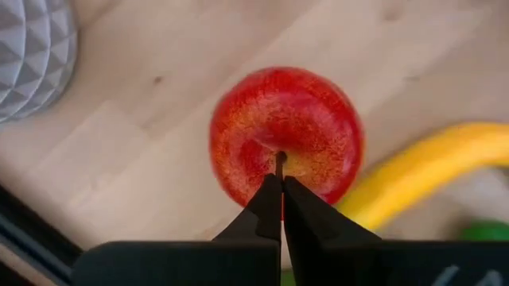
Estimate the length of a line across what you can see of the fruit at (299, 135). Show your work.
Real span ≈ 6.6 cm
Edges: (210, 138), (361, 133)
Span in pixels = √((361 − 210)² + (138 − 133)²) = 151 px
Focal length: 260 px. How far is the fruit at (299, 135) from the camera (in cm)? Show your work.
Distance = focal length × real span ÷ span in pixels = 260 × 6.6 ÷ 151 = 11.4 cm
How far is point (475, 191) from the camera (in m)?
0.231
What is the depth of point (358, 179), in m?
0.217
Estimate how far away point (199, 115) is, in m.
0.193
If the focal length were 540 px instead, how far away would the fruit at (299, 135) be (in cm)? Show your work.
Distance = focal length × real span ÷ span in pixels = 540 × 6.6 ÷ 151 = 23.6 cm
